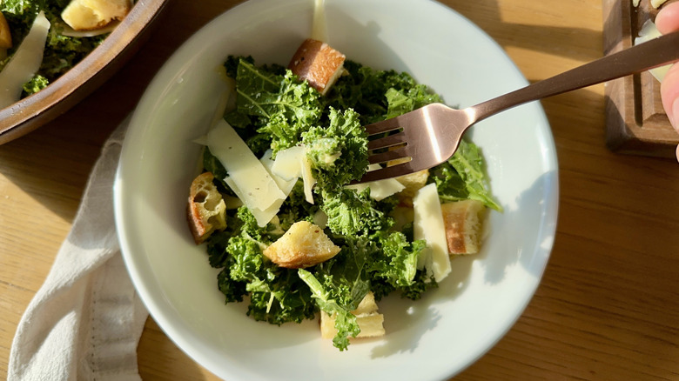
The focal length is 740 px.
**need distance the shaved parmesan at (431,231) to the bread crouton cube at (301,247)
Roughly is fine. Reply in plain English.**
Around 62 mm, point to point.

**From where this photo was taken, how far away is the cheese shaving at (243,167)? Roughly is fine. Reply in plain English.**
Maybe 339 mm.

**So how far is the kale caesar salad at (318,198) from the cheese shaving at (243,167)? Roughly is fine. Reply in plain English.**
The distance is about 37 mm.

